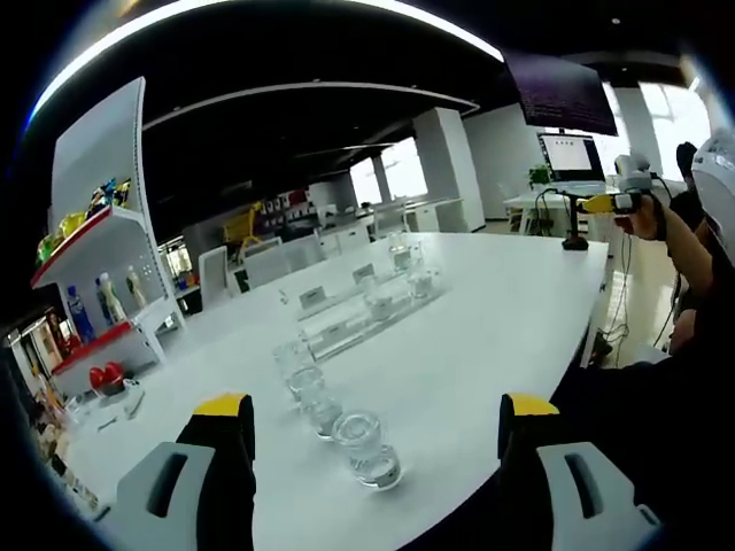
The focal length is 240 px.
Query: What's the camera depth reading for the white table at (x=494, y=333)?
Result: about 36.2 cm
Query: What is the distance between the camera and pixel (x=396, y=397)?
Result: about 29.5 cm
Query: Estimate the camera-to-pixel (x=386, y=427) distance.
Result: about 25.0 cm
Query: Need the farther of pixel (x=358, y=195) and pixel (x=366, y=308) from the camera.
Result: pixel (x=358, y=195)
